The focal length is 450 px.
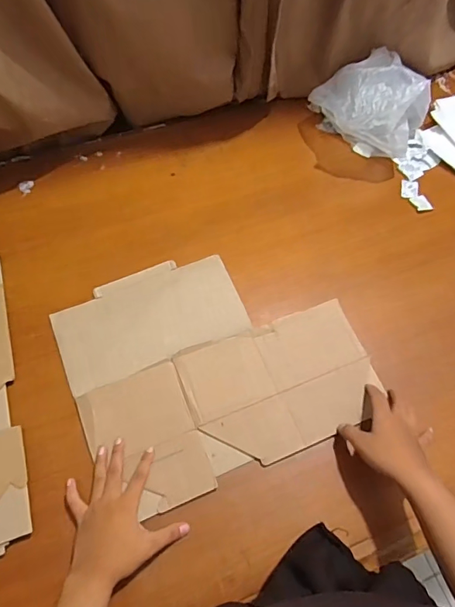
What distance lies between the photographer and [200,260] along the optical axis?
27.22 inches

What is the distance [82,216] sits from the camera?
73.9 cm

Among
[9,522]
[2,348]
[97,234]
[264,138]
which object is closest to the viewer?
[9,522]

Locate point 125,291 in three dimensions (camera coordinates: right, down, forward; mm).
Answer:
(-150, -18, 663)

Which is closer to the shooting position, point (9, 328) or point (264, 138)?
point (9, 328)

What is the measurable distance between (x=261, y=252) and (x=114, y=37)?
364mm

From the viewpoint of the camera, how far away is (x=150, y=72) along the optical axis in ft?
2.139

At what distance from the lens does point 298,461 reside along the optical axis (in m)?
0.576

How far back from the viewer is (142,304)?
0.658 m

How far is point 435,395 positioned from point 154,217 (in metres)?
0.507

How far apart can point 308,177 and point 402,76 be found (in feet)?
0.690

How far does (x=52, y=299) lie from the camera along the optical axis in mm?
693

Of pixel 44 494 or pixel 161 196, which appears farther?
pixel 161 196

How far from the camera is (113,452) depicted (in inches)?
22.17

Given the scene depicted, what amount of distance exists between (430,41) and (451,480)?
27.45 inches

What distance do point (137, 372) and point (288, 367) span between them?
208mm

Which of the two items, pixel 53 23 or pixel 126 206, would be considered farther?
pixel 126 206

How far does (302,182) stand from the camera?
77.4cm

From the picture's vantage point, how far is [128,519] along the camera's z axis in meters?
0.509

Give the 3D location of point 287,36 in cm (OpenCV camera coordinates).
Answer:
(9.6, -42.8, 72.1)

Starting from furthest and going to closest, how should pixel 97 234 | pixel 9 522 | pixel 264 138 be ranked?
1. pixel 264 138
2. pixel 97 234
3. pixel 9 522

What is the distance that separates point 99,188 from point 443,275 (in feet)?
1.879

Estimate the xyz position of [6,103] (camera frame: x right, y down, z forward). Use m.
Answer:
(-0.296, -0.268, 0.601)
